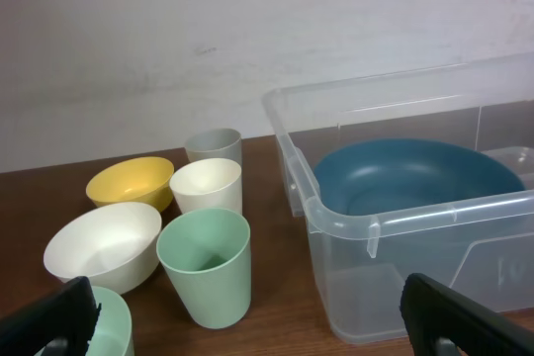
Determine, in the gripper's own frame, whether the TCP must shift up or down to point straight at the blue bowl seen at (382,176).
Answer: Down.
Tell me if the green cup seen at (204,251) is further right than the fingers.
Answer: No.
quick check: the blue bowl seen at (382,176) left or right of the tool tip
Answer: Right.
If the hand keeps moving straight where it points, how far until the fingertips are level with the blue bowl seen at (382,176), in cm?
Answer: 30.1 centimetres.
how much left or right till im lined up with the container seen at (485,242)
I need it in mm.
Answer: 139 millimetres right.
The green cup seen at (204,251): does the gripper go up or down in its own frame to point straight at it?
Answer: Down.
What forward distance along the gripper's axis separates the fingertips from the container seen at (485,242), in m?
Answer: 0.083 metres.
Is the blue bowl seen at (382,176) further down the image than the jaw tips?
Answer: No.
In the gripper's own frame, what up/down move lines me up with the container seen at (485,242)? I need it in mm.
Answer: 45 millimetres down.
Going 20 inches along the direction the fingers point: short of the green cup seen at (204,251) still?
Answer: No.
